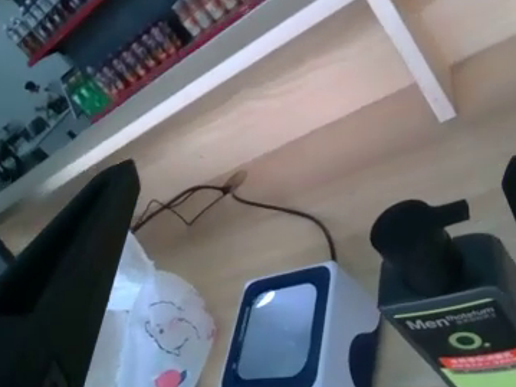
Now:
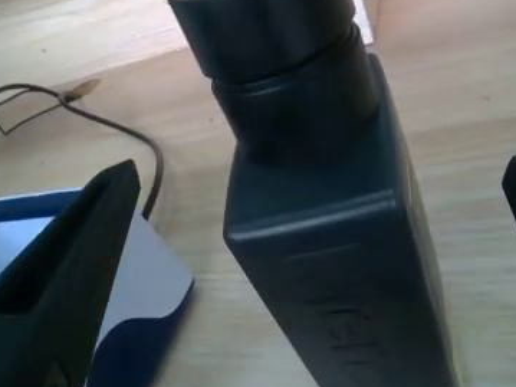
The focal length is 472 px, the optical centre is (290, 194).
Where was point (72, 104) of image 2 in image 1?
[234, 194]
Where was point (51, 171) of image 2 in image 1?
[242, 249]
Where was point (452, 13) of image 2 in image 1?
[510, 82]
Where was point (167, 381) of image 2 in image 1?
[383, 368]
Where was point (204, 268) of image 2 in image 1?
hidden
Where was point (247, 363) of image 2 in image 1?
hidden
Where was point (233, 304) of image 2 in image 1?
hidden
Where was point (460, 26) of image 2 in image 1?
out of view
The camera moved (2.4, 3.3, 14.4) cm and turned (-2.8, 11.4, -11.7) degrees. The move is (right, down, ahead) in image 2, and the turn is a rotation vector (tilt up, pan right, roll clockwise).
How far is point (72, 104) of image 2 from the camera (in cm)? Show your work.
Match in image 1: (234, 194)
Lens distortion: small
Corrected for the turn = (234, 194) rotated by (2.8, -11.4, 11.7) degrees = (139, 149)
Disparity in x = 139 − 72 = 67 px
Pixels from centre = 139 − 290 = -151 px
Depth = (focal length × move right − pixels from centre × move ahead) ÷ disparity = (472 × 2.4 − (-151) × 14.4) ÷ 67 = (1132.8 − (-2174.4)) ÷ 67 = 3307.2 ÷ 67 = 49.4 cm
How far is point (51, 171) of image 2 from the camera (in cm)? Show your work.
Match in image 1: (242, 249)
Lens distortion: small
Corrected for the turn = (242, 249) rotated by (2.8, -11.4, 11.7) degrees = (136, 207)
Disparity in x = 136 − 51 = 85 px
Pixels from centre = 136 − 290 = -154 px
Depth = (focal length × move right − pixels from centre × move ahead) ÷ disparity = (472 × 2.4 − (-154) × 14.4) ÷ 85 = (1132.8 − (-2217.6)) ÷ 85 = 3350.4 ÷ 85 = 39.4 cm
